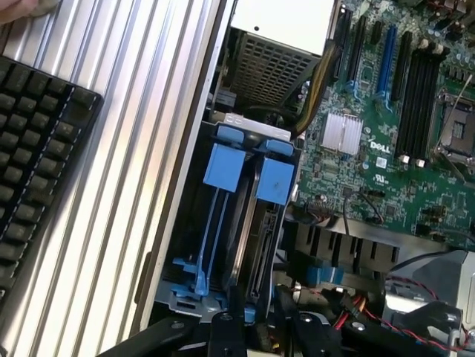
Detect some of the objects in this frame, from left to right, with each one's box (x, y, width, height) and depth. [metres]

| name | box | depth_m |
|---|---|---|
| black keyboard | [0, 57, 102, 251] | 0.278 |
| green motherboard | [298, 0, 177, 251] | 0.350 |
| silver heatsink | [321, 113, 42, 42] | 0.333 |

